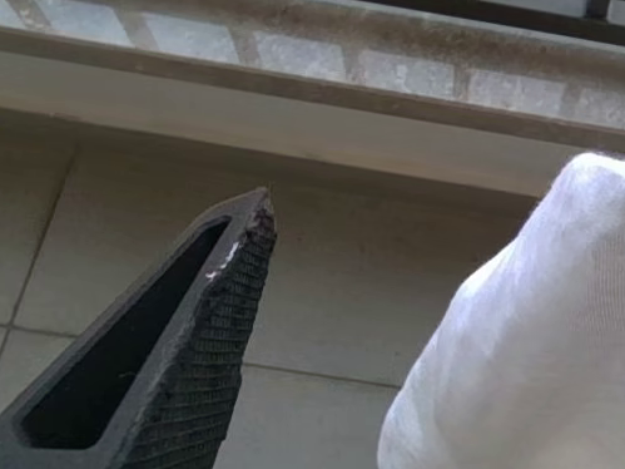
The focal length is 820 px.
**If I drew a straight line from the point at (87, 302) to the point at (447, 277), how long would it be?
A. 12.0 cm
B. 46.8 cm
C. 6.1 cm
D. 23.7 cm**
B

**I want to know how far the point at (566, 30) is from the camera.
A. 142.9 cm
B. 396.1 cm
C. 85.8 cm
D. 237.9 cm**
C

**State how much farther from the camera the point at (87, 302) is than the point at (514, 29).
A. 56.6 cm
B. 26.1 cm
C. 12.1 cm**
B

**Checking: how far is the point at (428, 225) from my camera right now?
A. 376.9 cm
B. 206.9 cm
C. 113.6 cm
D. 686.5 cm**
C

